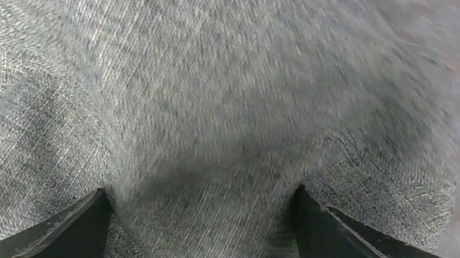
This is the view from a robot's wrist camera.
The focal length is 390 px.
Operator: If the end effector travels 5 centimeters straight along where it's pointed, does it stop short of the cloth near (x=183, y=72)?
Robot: no
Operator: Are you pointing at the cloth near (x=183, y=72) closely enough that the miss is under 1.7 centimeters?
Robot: no
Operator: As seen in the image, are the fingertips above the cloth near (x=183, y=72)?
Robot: no
